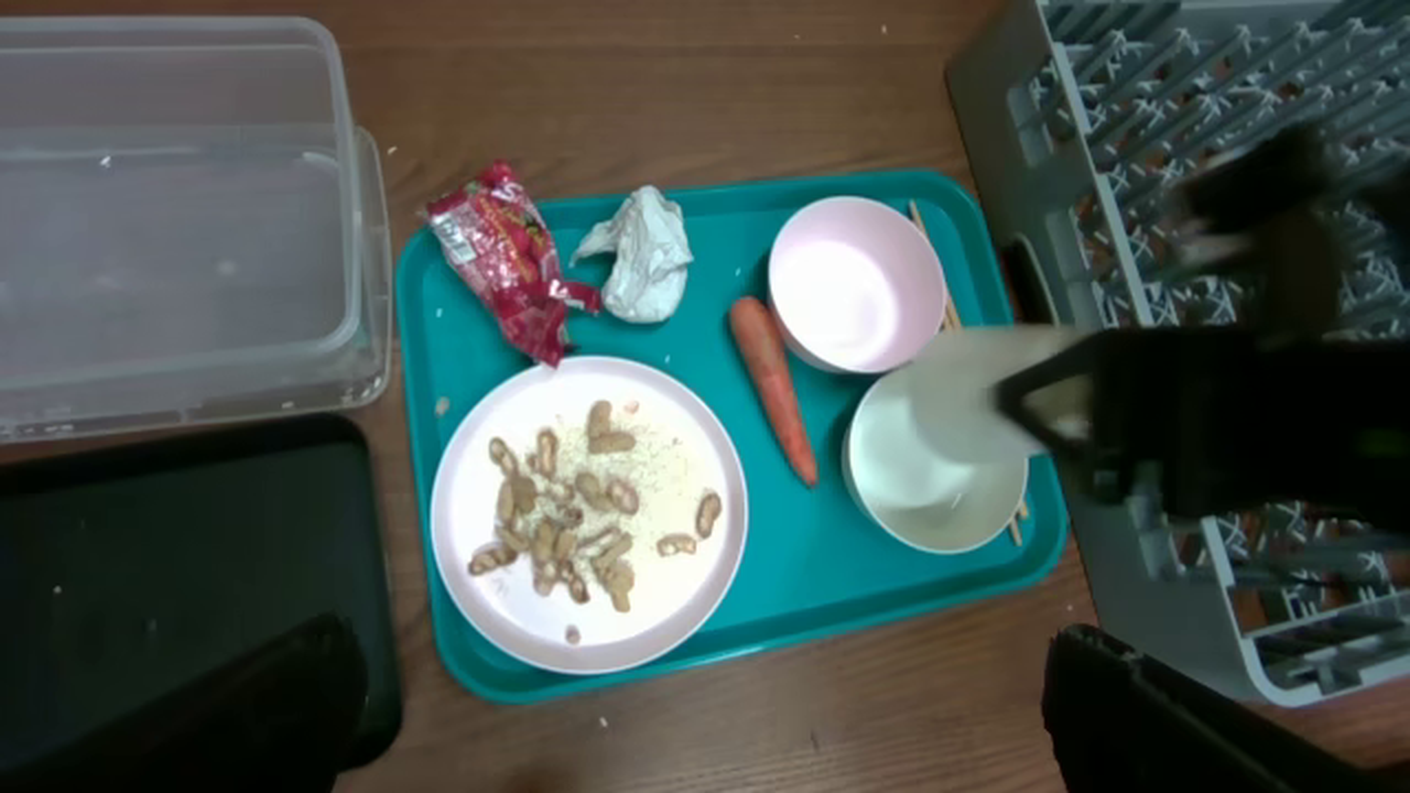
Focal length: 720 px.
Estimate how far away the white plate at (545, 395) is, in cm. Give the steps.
True size ~ 18.7 cm
Opposite edges: (588, 357), (588, 672)
Apparent size = 672 - 357 = 315 px
Distance from the camera = focal length * true size / apparent size = 720 * 18.7 / 315 = 42.7 cm
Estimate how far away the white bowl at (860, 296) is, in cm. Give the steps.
True size ~ 11.7 cm
Opposite edges: (769, 284), (944, 284)
Apparent size = 944 - 769 = 175 px
Distance from the camera = focal length * true size / apparent size = 720 * 11.7 / 175 = 48.1 cm
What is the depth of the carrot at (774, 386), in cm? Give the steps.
True size ~ 12.6 cm
Opposite edges: (745, 299), (807, 485)
Apparent size = sqrt((807 - 745)**2 + (485 - 299)**2) = 196 px
Distance from the camera = focal length * true size / apparent size = 720 * 12.6 / 196 = 46.3 cm
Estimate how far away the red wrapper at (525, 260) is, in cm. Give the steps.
True size ~ 5.6 cm
Opposite edges: (479, 294), (552, 242)
Apparent size = sqrt((552 - 479)**2 + (294 - 242)**2) = 90 px
Distance from the camera = focal length * true size / apparent size = 720 * 5.6 / 90 = 44.8 cm
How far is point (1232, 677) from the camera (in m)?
0.402
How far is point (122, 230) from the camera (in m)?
0.429
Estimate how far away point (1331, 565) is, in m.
0.476
